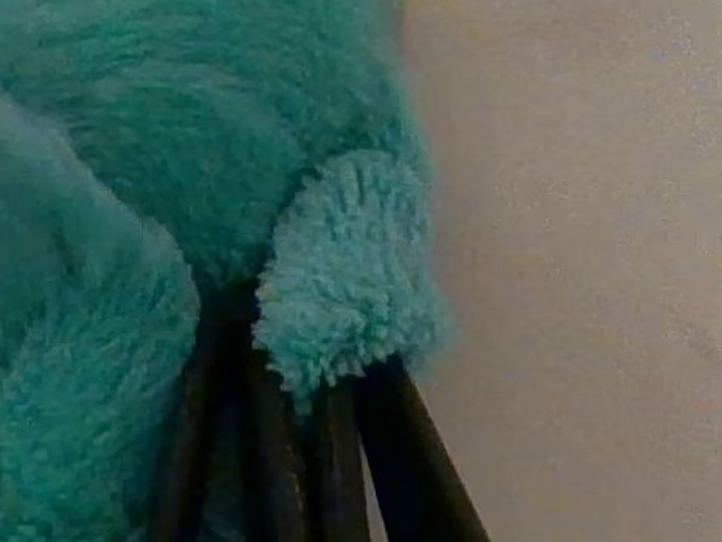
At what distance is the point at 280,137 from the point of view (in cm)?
14.4

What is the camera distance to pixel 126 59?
148 millimetres

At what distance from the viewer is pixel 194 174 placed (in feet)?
0.466

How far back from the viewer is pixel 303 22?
5.98 inches

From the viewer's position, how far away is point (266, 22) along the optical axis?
152mm

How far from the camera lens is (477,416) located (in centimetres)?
18.2
